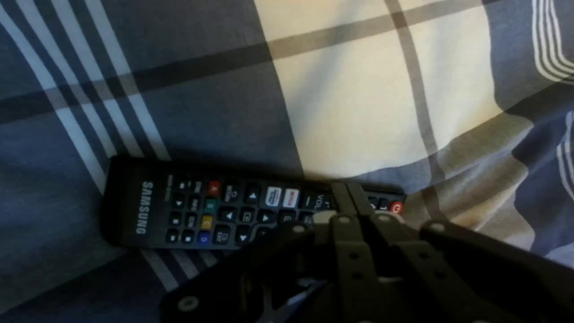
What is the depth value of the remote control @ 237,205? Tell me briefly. I'd say 16.3 cm.
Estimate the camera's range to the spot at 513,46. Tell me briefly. The camera is 23.7 cm from the spot at 513,46.
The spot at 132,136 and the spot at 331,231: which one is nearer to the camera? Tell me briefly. The spot at 331,231, by the look of it.
